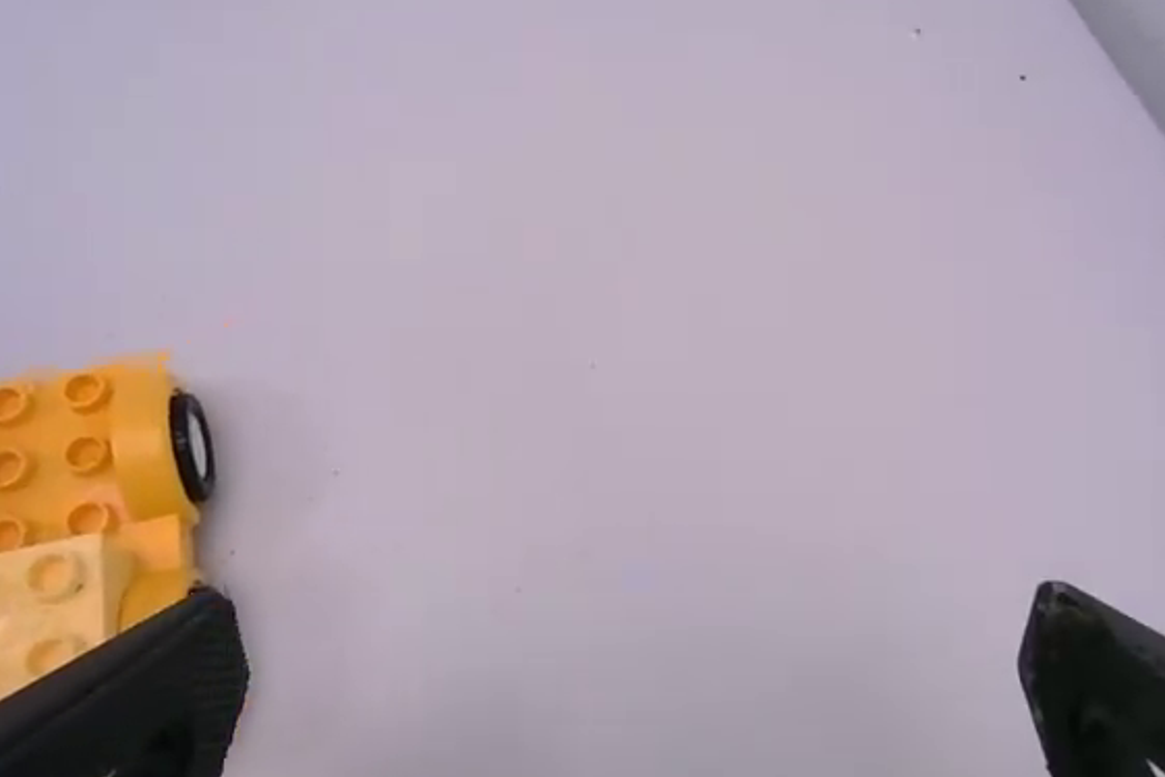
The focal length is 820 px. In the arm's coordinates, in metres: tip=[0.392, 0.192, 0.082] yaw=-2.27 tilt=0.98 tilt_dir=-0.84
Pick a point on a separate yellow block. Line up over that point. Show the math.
Separate yellow block: pixel (38, 606)
Spot straight below the gripper: (537, 715)
Offset right in the image ~ -0.099 m
Offset up in the image ~ 0.015 m
Image right, in the arm's axes = (cos(yaw), sin(yaw)) = (cos(-2.27), sin(-2.27)) = (-0.644, -0.765)
Image up, in the arm's axes = (-sin(yaw), cos(yaw)) = (0.765, -0.644)
Move = offset right * image right + offset up * image up = -0.099 * (-0.644, -0.765) + 0.015 * (0.765, -0.644) = (0.075, 0.066) m
Target = tip + move = (0.392, 0.192) + (0.075, 0.066) = (0.467, 0.258) m
Distance to move = sqrt(0.075**2 + 0.066**2) = 0.100 m
Already lined up (within 0.02 m)? 0.100 >= 0.02, so no
